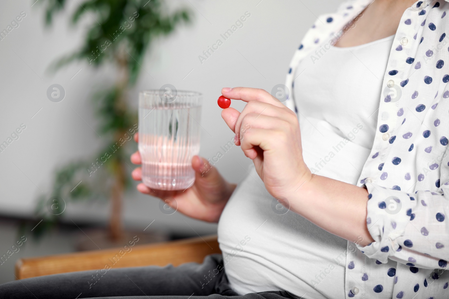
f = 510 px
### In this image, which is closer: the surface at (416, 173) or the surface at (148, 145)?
surface at (416, 173)

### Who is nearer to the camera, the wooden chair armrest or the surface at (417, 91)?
surface at (417, 91)

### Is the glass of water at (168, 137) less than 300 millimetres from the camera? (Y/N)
N

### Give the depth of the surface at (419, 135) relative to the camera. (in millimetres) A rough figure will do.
473

